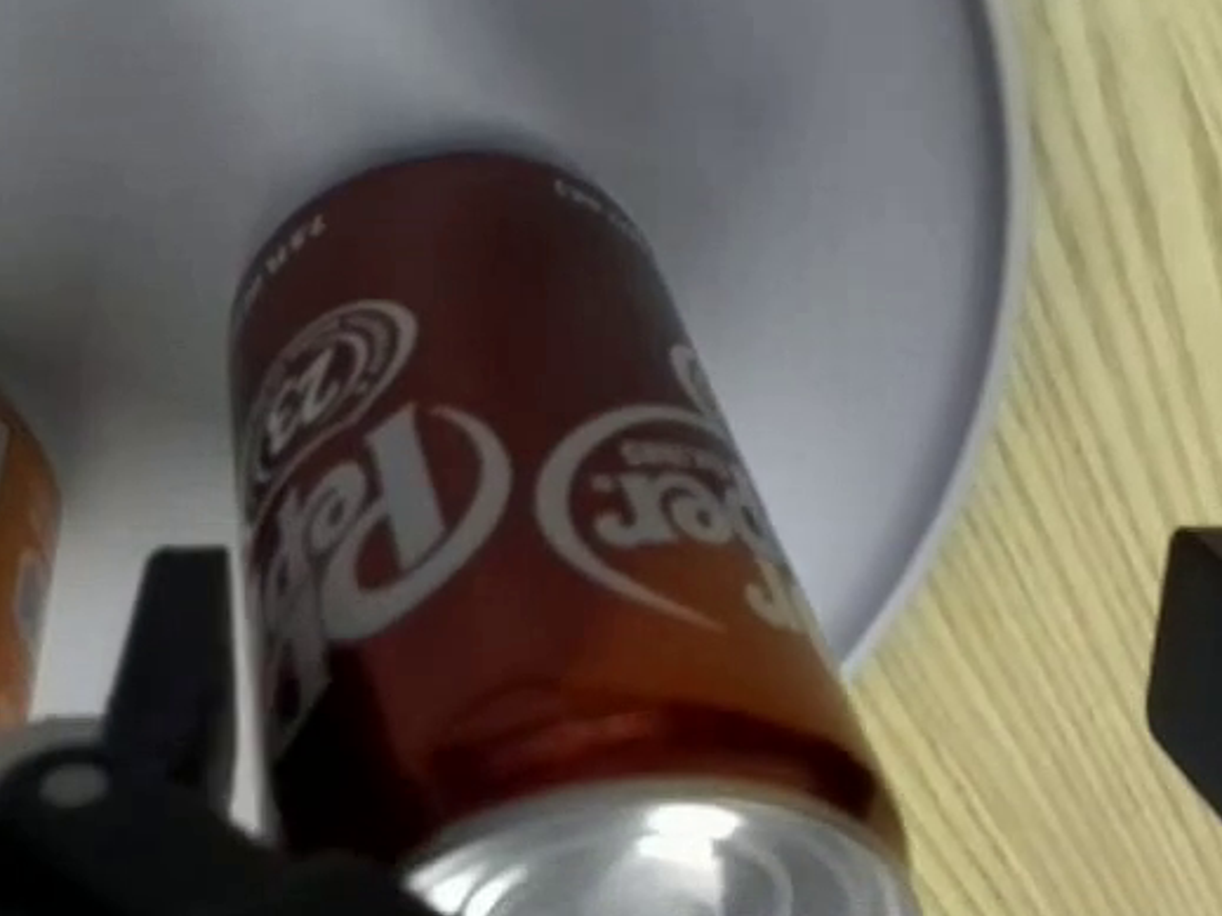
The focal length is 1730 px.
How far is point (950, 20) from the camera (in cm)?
19.8
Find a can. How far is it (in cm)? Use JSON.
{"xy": [561, 728], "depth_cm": 13.8}
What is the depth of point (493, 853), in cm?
13.5
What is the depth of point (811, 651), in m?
0.15
